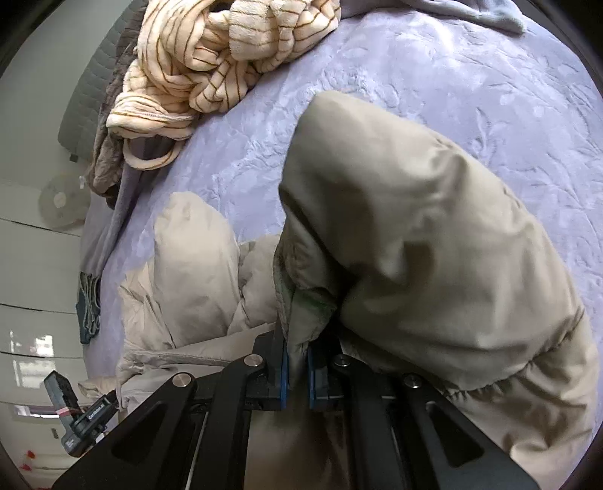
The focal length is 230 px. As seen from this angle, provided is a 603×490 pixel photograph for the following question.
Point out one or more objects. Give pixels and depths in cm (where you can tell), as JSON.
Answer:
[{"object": "white fan", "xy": [60, 204]}, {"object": "jacket", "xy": [415, 226], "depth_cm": 5.5}]

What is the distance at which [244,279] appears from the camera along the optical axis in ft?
0.586

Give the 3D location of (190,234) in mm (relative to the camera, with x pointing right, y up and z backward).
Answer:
(-73, 14, -143)

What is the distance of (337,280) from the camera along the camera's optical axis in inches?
2.98

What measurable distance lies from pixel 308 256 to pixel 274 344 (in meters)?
0.040

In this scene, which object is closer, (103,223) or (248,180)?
(248,180)

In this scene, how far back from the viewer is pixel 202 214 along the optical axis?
0.514 feet

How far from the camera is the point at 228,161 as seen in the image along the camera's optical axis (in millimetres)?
242

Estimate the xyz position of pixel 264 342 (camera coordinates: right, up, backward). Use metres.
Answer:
(-0.014, -0.036, -0.089)

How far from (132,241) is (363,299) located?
1.597 feet

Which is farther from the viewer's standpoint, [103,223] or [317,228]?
[103,223]

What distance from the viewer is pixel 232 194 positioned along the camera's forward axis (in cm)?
22.2

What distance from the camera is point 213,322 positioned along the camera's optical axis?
0.151 m

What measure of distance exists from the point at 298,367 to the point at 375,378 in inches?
1.29

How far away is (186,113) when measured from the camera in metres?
0.293

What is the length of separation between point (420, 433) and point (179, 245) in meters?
0.157

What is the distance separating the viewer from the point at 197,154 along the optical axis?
0.302 m

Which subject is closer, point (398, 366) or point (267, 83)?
point (398, 366)
